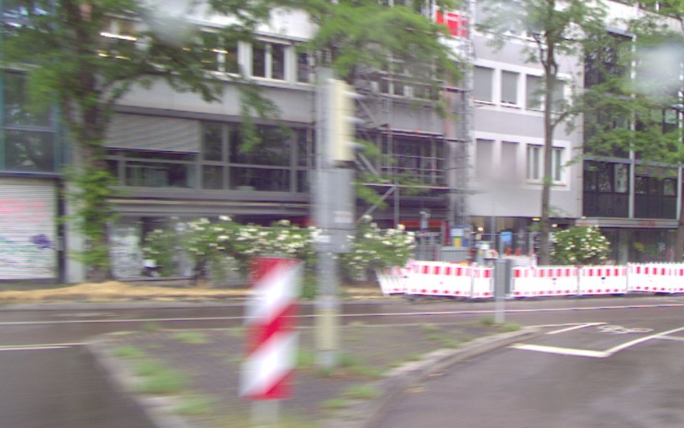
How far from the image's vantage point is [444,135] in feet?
91.6

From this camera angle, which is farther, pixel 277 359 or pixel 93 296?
pixel 93 296

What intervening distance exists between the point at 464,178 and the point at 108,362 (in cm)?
2332

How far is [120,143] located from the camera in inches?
884

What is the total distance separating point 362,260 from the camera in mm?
20089

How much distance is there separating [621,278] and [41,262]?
64.6 ft

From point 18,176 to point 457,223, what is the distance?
576 inches

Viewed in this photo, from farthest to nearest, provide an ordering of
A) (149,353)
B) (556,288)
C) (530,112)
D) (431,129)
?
(530,112) → (431,129) → (556,288) → (149,353)

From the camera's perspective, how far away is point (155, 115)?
23.0m

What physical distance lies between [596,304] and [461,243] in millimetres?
5213

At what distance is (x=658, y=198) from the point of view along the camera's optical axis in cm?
3629

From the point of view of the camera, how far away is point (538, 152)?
3168 cm

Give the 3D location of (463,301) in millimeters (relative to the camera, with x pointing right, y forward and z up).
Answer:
(3817, 20806, -2622)

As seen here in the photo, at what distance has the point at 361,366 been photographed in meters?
7.20

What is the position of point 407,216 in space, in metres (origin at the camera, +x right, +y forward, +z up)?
(2.81, 28.28, -0.09)

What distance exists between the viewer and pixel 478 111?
29.7 m

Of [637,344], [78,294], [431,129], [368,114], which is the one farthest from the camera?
[431,129]

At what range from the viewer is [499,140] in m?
30.6

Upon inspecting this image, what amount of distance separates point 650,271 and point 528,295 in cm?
600

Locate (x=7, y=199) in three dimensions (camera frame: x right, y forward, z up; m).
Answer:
(-10.20, 21.13, 0.38)

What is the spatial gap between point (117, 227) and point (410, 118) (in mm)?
12459

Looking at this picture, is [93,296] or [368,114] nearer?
[93,296]

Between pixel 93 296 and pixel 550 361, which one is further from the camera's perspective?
pixel 93 296
